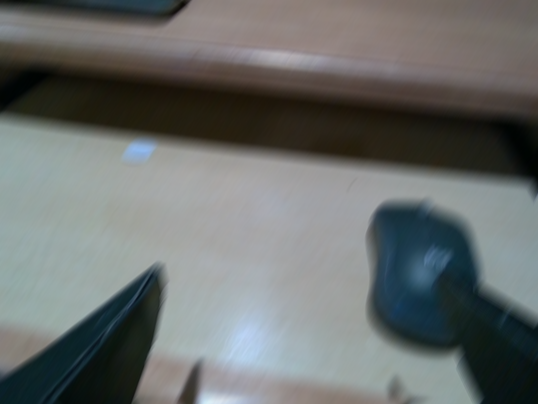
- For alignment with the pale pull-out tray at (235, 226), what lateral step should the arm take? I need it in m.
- 0.032 metres left
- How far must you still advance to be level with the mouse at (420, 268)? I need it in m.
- 0.057 metres
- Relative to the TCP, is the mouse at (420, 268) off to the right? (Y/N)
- Y
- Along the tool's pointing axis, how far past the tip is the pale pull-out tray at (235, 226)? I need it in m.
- 0.120 metres
